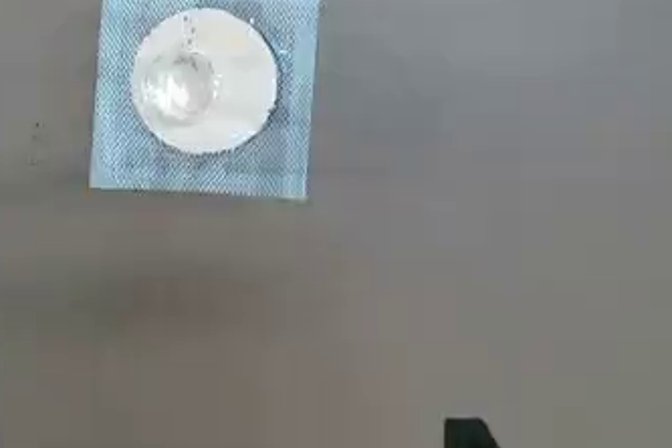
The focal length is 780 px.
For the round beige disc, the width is 8 cm.
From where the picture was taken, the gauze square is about 46 cm away.
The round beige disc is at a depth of 44 cm.
